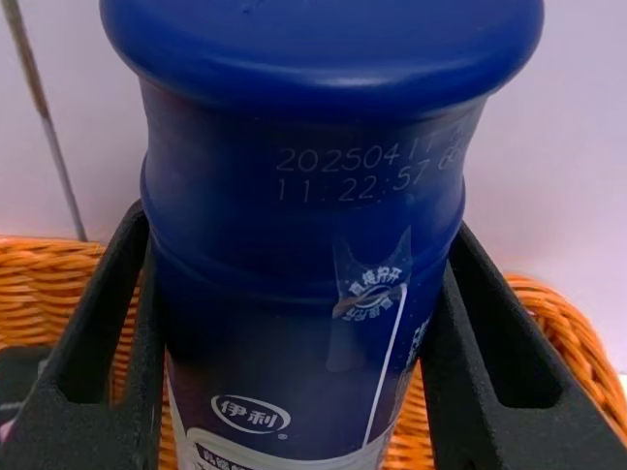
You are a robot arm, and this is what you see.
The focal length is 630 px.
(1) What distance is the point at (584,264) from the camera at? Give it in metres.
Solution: 0.275 metres
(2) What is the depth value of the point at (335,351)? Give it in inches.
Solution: 3.3 inches
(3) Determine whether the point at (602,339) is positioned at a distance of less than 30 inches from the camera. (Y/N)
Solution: Y
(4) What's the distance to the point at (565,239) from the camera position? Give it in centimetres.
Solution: 26.2 centimetres
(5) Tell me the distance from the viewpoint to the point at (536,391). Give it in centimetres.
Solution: 8.3 centimetres
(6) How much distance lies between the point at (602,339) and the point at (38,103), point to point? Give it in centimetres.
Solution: 27.7 centimetres
